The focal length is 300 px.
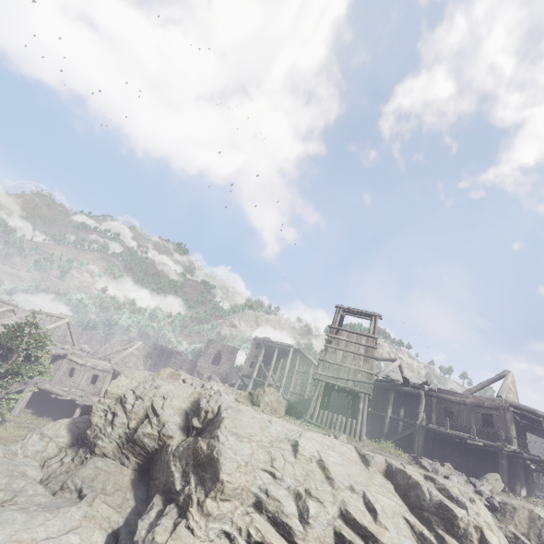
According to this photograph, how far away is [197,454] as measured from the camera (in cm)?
1066

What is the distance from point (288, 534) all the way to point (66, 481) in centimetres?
907

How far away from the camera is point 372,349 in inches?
775

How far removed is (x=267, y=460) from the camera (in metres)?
10.7

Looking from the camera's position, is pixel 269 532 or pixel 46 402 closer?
pixel 269 532

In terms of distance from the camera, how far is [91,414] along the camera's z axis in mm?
14399

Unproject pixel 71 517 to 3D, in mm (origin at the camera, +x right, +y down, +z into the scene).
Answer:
(-6860, 8513, 9903)

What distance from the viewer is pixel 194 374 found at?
52.7 m

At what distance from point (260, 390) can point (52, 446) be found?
1093cm

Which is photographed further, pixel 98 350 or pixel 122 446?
pixel 98 350

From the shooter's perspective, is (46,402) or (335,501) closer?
(335,501)

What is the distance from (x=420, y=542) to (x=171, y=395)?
11643 mm

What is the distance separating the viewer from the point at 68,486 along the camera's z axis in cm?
1153

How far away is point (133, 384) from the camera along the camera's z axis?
15659 mm

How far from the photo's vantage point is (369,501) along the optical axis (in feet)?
32.9

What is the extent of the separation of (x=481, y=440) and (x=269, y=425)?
14.9 m

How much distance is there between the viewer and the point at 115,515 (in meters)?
10.6

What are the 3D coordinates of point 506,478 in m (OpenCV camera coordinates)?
(13.52, 12.08, 16.47)

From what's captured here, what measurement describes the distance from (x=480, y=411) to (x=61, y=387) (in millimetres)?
34024

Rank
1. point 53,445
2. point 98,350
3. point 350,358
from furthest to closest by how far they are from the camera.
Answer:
point 98,350
point 350,358
point 53,445

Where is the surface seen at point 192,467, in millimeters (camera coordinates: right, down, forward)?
(-2889, 7185, 10515)

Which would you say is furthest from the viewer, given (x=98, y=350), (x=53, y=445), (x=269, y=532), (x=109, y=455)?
(x=98, y=350)

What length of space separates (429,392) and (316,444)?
52.9ft
